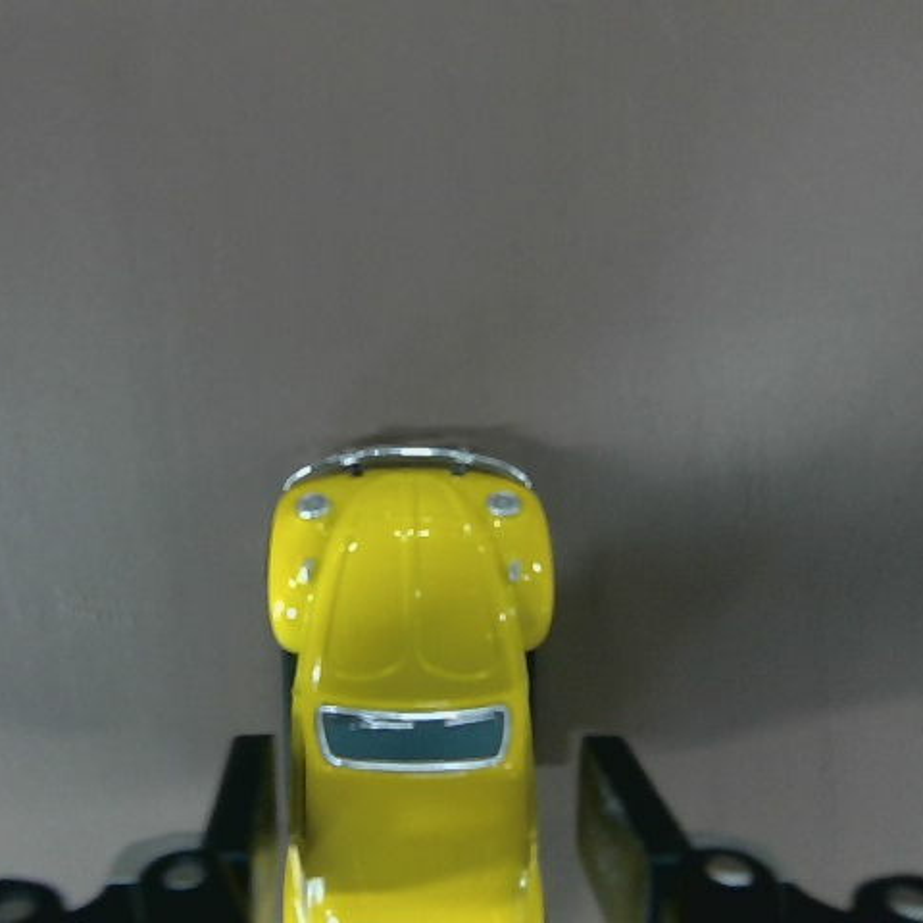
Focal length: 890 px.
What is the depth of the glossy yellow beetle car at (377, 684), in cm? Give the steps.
True size ≈ 3.6 cm
Opposite edges: (293, 684), (527, 684)
Size in pixels = 527 - 293 = 234 px
Distance from the camera = focal length × true size / size in pixels = 890 × 3.6 / 234 = 13.7 cm
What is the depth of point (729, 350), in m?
0.16
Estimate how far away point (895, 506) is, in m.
0.16
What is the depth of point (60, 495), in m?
0.17
